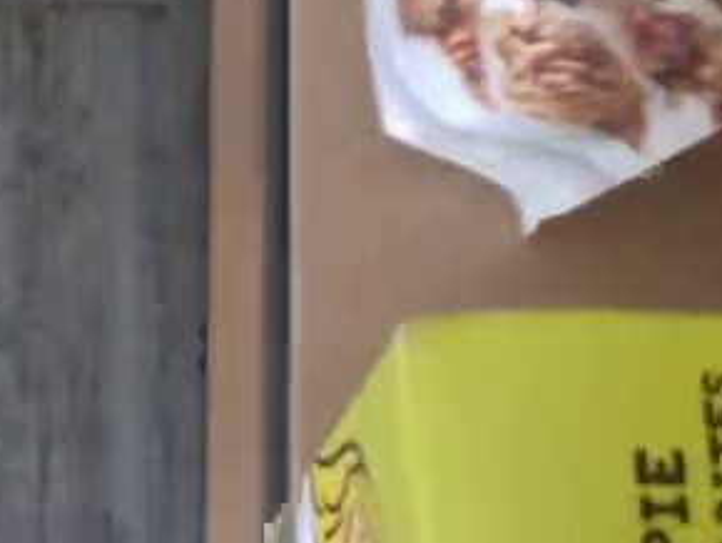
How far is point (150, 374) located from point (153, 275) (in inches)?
2.78

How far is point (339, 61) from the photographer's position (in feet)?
0.99

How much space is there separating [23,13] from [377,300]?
842 mm

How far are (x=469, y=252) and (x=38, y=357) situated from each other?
0.76 meters

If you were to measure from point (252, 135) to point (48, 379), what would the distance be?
0.706ft

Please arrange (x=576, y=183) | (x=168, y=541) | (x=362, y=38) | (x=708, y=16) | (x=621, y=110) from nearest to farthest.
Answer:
1. (x=708, y=16)
2. (x=621, y=110)
3. (x=576, y=183)
4. (x=362, y=38)
5. (x=168, y=541)

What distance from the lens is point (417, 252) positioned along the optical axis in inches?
11.56

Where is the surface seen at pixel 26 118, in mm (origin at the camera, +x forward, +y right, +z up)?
(1052, -236, 108)

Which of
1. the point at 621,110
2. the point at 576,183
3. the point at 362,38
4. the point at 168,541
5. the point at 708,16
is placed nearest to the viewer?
the point at 708,16

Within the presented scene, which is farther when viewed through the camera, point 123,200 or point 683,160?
point 123,200

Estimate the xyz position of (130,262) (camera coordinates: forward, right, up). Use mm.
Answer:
(1034, -160, 6)

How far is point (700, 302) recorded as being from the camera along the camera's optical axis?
0.30 meters

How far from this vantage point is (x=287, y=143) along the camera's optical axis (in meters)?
0.31

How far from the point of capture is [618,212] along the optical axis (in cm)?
30.2

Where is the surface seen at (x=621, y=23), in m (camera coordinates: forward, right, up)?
(0.226, 0.038, 0.036)

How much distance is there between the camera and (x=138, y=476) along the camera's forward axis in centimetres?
99.5

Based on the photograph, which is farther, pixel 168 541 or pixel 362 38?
pixel 168 541

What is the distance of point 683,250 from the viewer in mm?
302

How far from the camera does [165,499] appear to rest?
0.99 m

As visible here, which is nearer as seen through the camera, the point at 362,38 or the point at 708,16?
the point at 708,16

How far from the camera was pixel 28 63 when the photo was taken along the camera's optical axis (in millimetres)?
1063

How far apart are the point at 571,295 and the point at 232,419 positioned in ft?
2.20

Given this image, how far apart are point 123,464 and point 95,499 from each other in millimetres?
30
